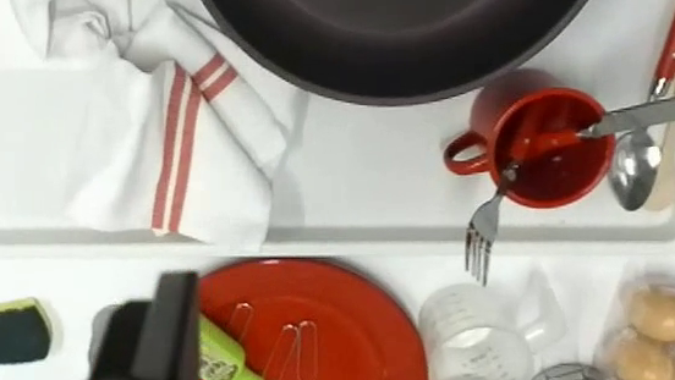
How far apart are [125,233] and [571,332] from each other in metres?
0.388

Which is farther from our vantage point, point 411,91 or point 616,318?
point 616,318

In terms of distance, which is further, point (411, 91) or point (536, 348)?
point (536, 348)

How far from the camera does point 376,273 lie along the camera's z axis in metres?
0.758

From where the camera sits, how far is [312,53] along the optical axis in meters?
0.654

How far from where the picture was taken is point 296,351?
30.53 inches

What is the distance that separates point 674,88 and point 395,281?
0.265 m

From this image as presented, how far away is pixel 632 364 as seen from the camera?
744 mm

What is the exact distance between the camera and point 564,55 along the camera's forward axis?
2.303 ft

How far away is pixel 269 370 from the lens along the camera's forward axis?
781mm

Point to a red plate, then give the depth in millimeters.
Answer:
(369, 335), 767 millimeters

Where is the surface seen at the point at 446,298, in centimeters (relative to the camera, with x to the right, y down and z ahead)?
(9.1, 9.1, 76.0)

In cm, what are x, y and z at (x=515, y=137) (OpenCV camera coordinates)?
(12.7, -3.8, 66.1)

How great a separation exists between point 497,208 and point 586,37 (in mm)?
152

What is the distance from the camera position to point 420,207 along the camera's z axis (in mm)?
740

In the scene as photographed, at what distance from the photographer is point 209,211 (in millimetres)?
701

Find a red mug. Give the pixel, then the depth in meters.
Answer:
(549, 150), 0.668 meters

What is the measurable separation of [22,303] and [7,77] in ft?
0.653
